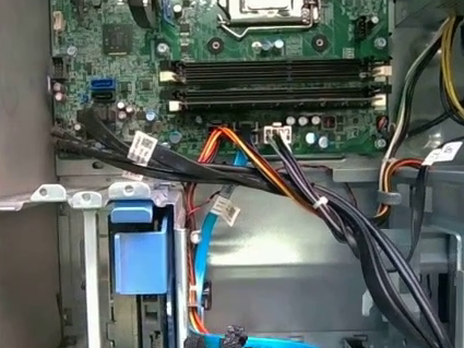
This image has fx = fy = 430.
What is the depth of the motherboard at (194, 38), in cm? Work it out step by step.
True size: about 24.3 cm
Edges: (51, 38), (388, 38)
Apparent size = 388 - 51 = 337 px
Depth = focal length * true size / apparent size = 430 * 24.3 / 337 = 31.0 cm
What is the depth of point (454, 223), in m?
0.23
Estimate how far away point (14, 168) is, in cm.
25.2
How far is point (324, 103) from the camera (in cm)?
30.1
